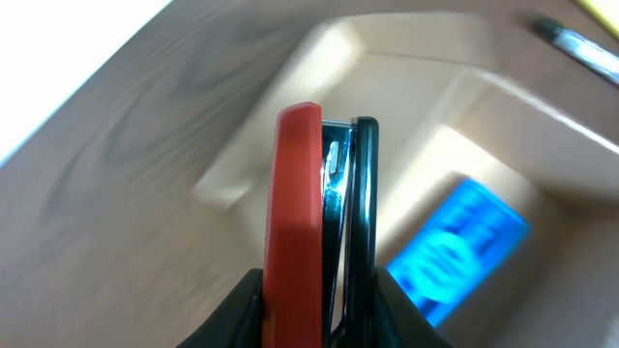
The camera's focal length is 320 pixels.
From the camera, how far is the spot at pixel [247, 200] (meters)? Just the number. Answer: 0.310
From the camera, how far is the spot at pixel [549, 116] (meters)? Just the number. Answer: 0.189
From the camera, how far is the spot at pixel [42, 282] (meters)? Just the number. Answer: 0.340
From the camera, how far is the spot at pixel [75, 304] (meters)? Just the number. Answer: 0.328
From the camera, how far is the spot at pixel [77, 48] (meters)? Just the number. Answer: 0.350
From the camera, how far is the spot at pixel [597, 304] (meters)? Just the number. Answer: 0.244
